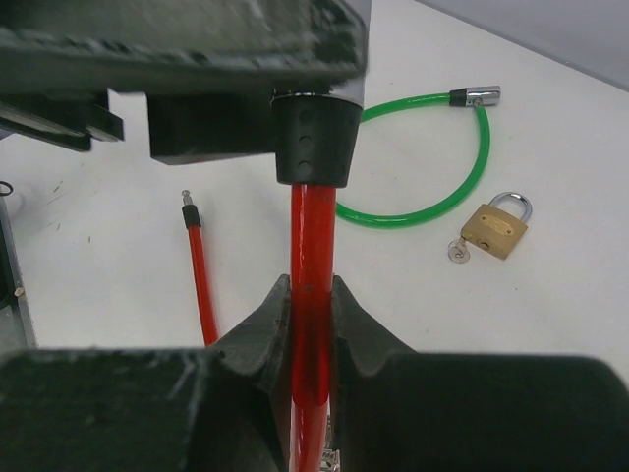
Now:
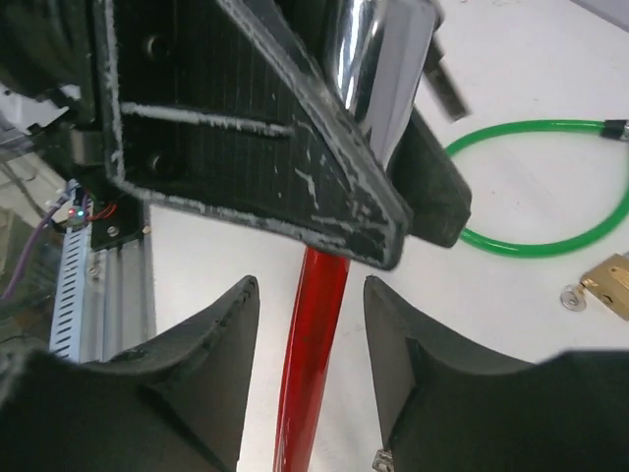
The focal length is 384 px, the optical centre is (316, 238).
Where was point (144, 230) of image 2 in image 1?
[17, 293]
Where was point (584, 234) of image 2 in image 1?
[454, 193]
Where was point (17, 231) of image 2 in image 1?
out of view
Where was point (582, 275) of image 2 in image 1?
[461, 230]
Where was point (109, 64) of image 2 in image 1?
out of view
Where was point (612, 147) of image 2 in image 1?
[462, 114]
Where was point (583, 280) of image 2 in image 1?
[462, 234]
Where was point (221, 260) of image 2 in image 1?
[112, 301]
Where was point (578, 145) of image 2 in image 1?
[434, 116]
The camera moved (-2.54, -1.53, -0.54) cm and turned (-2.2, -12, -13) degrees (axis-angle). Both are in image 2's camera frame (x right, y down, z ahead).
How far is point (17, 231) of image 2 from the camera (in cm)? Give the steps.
In image 1: out of view, so can't triangulate
Depth by eye ~ 84.8 cm
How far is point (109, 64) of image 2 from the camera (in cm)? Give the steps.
In image 1: out of view, so can't triangulate
Depth by eye ~ 9.7 cm
